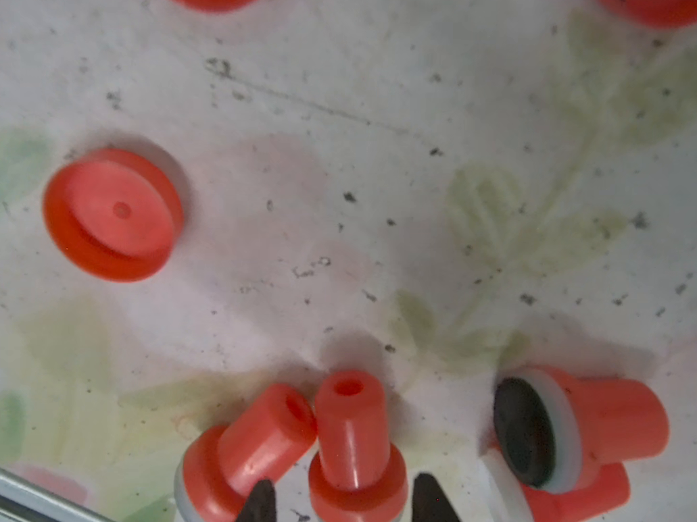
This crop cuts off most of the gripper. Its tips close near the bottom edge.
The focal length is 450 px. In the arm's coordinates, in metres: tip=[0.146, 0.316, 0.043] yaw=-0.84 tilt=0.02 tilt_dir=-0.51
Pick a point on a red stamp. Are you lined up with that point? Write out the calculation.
Red stamp: at (351, 452)
Going straight down, the gripper lands at: (340, 446)
Error right in the image: about 0.002 m
Error up in the image: about -0.002 m
Image right, in the arm's axes = (cos(yaw), sin(yaw)) = (cos(-0.84), sin(-0.84)) = (0.667, -0.745)
Image up, in the arm's axes = (-sin(yaw), cos(yaw)) = (0.745, 0.667)
Move = error right * image right + error up * image up = 0.002 * (0.667, -0.745) + (-0.002) * (0.745, 0.667) = (0.000, -0.003) m
Target = tip + move = (0.146, 0.316) + (0.000, -0.003) = (0.146, 0.313) m
Length of the move = sqrt(0.000^2 + (-0.003)^2) = 0.003 m
Lined up (within 0.02 m)? 0.003 < 0.02, so yes
